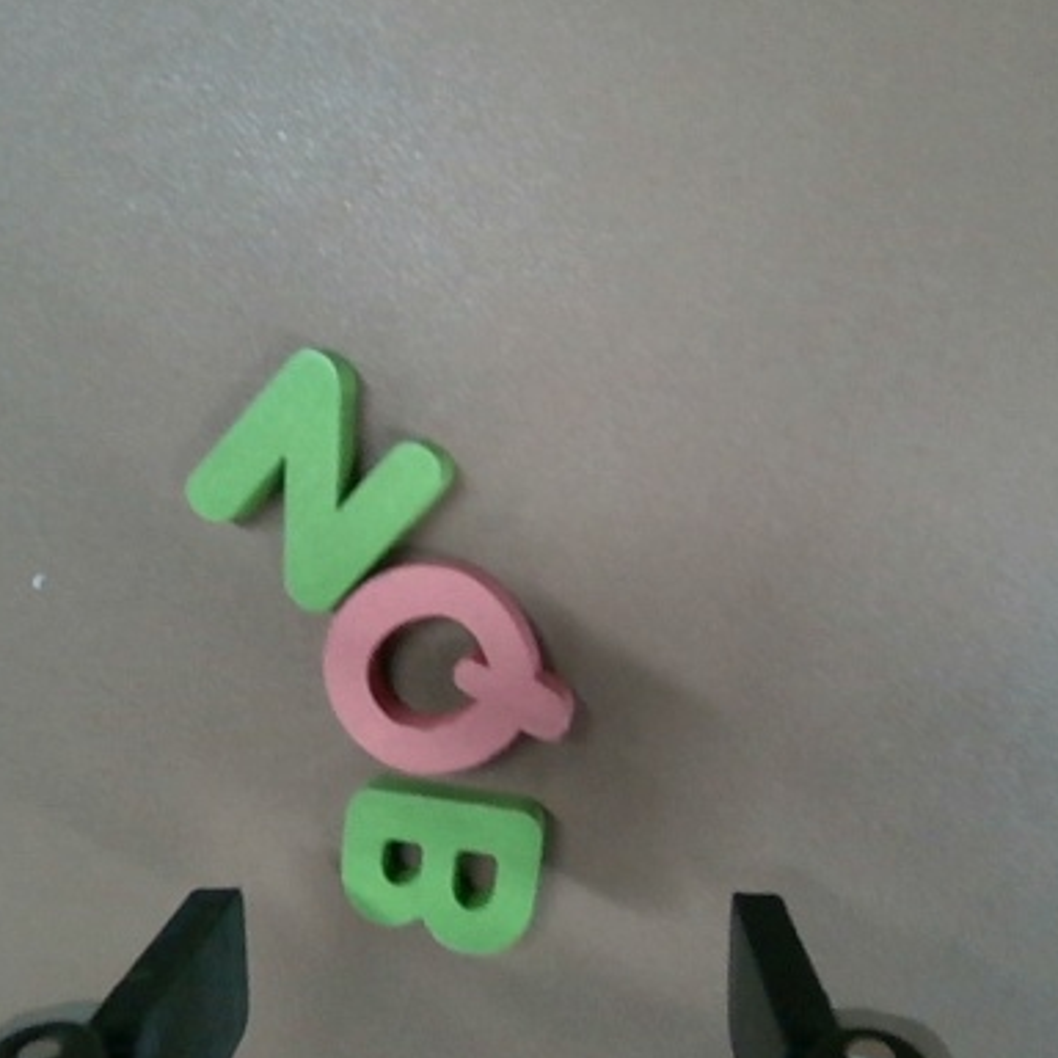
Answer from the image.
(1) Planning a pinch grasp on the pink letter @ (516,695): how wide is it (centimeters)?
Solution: 3.3cm
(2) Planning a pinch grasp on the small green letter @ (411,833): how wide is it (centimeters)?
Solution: 3.1cm
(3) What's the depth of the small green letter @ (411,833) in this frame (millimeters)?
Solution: Looks like 168mm.
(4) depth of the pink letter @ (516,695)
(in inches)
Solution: Somewhere near 6.4in.
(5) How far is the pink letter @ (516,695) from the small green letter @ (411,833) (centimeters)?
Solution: Estimated: 2.8cm.
